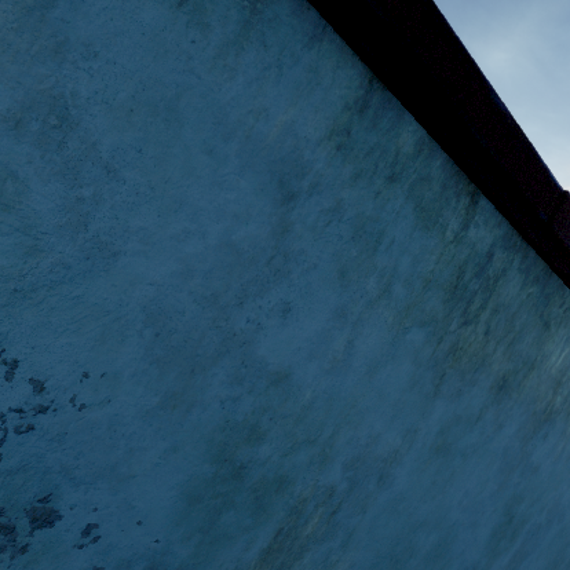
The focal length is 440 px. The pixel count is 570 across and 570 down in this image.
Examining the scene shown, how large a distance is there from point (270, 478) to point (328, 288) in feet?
2.66

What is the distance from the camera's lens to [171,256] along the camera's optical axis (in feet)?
4.19

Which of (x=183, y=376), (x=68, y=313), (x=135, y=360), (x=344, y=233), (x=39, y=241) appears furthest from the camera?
(x=344, y=233)

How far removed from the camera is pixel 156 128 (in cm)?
112

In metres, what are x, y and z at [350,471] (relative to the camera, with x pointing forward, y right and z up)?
(2.10, 0.30, -0.83)

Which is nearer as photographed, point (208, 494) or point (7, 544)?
point (7, 544)

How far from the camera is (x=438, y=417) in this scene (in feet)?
7.62

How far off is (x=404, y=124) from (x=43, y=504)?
1673mm

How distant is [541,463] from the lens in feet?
10.5

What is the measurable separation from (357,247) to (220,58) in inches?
31.9

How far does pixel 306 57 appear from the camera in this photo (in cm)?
125

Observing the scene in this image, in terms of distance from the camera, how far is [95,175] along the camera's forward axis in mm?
1095

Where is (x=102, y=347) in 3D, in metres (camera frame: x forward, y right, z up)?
(1.28, -0.52, -0.17)

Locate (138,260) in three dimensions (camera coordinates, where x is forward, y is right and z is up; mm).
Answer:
(1235, -411, 73)

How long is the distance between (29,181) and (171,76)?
433mm

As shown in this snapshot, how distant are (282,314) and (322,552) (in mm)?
1327

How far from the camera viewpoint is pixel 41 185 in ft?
3.43

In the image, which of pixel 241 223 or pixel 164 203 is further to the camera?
pixel 241 223

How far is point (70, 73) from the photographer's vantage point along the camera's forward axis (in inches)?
38.7

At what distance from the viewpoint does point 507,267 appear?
7.12 feet

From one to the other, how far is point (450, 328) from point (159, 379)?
137 centimetres

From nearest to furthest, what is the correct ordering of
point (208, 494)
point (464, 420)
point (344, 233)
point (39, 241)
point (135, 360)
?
1. point (39, 241)
2. point (135, 360)
3. point (344, 233)
4. point (208, 494)
5. point (464, 420)

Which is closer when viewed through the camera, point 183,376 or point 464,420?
point 183,376
